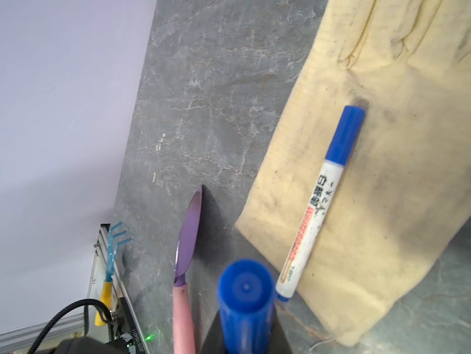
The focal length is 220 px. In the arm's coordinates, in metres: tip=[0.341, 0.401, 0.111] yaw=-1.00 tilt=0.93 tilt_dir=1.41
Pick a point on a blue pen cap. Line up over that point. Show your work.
Blue pen cap: at (244, 337)
Going straight down, the gripper lands at: (330, 280)
Gap right in the image ≈ 0.028 m (measured parallel to the ground, though from here the point appears left of the landing spot)
Gap up in the image ≈ 0.012 m (measured parallel to the ground, though from here the point appears below the landing spot)
Image right, in the arm's axes = (cos(yaw), sin(yaw)) = (cos(-1.00), sin(-1.00)) = (0.540, -0.841)
Image up, in the arm's axes = (-sin(yaw), cos(yaw)) = (0.841, 0.540)
Move = gap right · image right + gap up · image up = 0.028 · (0.540, -0.841) + 0.012 · (0.841, 0.540) = (0.025, -0.017) m
New position = tip + move = (0.341, 0.401) + (0.025, -0.017) = (0.366, 0.384) m
Length of the move = √(0.025² + (-0.017)²) = 0.030 m
Lined up before moving (within 0.02 m)? 0.030 ≥ 0.02, so no
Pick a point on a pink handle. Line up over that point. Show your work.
Pink handle: at (182, 313)
Going straight down, the gripper lands at: (330, 280)
Gap right in the image ≈ -0.168 m
Gap up in the image ≈ -0.062 m
Image right, in the arm's axes = (cos(yaw), sin(yaw)) = (cos(-1.00), sin(-1.00)) = (0.540, -0.841)
Image up, in the arm's axes = (-sin(yaw), cos(yaw)) = (0.841, 0.540)
Move = gap right · image right + gap up · image up = -0.168 · (0.540, -0.841) + (-0.062) · (0.841, 0.540) = (-0.143, 0.108) m
New position = tip + move = (0.341, 0.401) + (-0.143, 0.108) = (0.198, 0.509) m
Length of the move = √((-0.143)² + 0.108²) = 0.179 m
Lined up before moving (within 0.02 m)? 0.179 ≥ 0.02, so no
